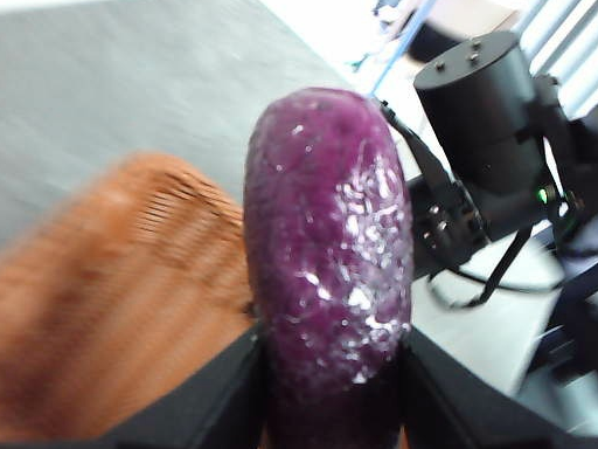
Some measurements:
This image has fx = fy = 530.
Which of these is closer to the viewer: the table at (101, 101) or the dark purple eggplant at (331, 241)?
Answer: dark purple eggplant
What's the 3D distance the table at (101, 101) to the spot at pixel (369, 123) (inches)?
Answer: 24.3
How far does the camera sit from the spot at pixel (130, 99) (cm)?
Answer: 68.1
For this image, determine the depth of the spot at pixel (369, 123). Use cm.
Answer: 10.6
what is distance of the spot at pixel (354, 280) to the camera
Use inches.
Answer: 4.1
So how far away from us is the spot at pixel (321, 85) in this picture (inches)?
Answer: 36.6
